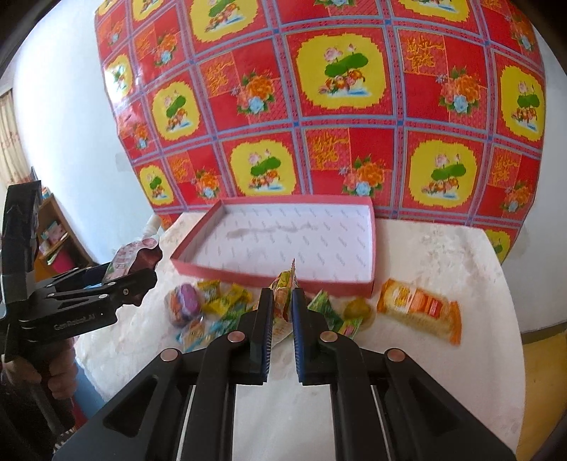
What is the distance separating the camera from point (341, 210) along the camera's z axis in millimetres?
348

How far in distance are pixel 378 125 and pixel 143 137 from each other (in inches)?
17.86

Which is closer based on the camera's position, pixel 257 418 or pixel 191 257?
pixel 257 418

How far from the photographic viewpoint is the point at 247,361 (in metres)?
0.069

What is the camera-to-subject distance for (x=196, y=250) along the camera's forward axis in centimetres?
34.4

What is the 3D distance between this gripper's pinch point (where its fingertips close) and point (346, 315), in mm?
103

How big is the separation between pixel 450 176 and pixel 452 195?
0.106 ft

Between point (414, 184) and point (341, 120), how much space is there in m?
0.143

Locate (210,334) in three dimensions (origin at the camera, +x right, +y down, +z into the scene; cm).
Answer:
(-7.2, 9.4, 18.9)

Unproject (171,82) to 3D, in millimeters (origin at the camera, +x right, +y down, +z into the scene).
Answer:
(-197, -273, 270)

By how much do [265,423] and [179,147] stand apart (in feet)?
1.459

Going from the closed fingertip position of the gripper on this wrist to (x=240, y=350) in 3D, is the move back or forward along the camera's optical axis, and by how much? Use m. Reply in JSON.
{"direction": "back", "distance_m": 0.056}

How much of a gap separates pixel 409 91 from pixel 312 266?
0.267 meters

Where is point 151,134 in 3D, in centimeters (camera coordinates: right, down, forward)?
(-27.7, -21.4, 35.4)

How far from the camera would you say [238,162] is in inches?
13.90

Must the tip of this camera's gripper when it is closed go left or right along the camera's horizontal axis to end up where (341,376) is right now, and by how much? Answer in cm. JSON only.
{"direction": "right", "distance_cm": 1.7}

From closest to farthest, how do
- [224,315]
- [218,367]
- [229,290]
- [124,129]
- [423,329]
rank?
1. [218,367]
2. [423,329]
3. [224,315]
4. [229,290]
5. [124,129]

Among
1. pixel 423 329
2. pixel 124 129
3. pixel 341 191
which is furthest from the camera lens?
pixel 124 129

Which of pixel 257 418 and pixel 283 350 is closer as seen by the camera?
pixel 257 418

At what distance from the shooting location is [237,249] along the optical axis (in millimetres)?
328

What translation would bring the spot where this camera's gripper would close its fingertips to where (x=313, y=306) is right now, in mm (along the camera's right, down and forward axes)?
(25, 27, 63)

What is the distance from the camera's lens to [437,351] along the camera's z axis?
15.1 centimetres

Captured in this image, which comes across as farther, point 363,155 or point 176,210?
point 176,210

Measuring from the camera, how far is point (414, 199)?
0.292 meters

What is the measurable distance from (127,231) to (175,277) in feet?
1.938

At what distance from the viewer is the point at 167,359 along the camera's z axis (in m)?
0.060

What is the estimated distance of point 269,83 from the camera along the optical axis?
9.79 inches
